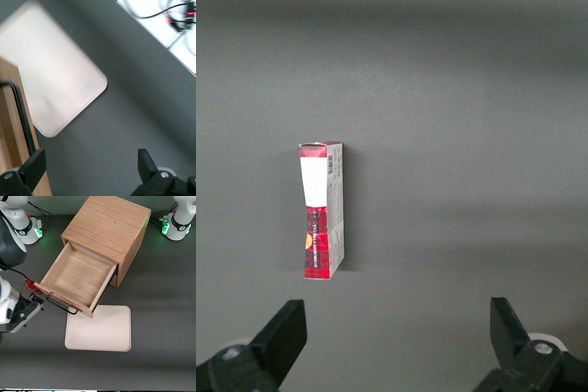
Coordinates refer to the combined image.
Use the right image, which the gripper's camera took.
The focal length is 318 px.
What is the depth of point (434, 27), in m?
0.491
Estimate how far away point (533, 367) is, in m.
0.088
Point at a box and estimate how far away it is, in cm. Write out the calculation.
Location: (322, 207)
Edges: (320, 143), (323, 279)
Size in pixels = √((323 - 320)² + (279 - 143)²) = 136 px
Actual size ≈ 20.3 cm
Depth = focal length × actual size / size in pixels = 318 × 20.3 / 136 = 47.5 cm
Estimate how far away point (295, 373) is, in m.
0.622
